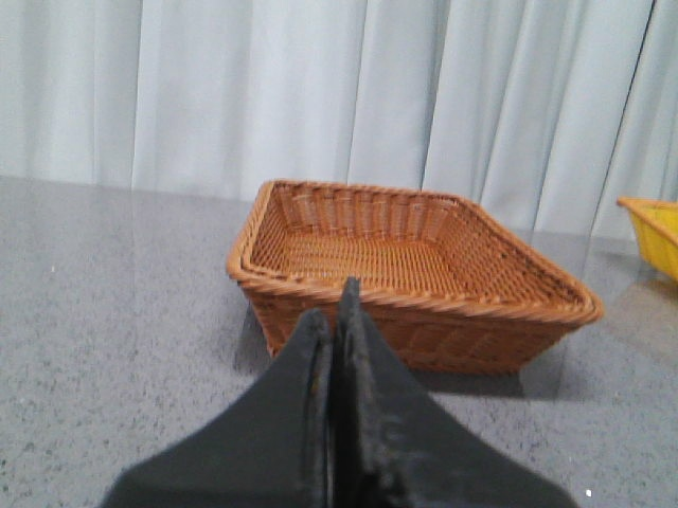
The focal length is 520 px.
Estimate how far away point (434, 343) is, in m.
0.33
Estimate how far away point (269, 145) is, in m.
0.77
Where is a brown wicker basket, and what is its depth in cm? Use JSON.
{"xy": [413, 270], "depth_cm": 52.4}
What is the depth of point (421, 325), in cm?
31.7
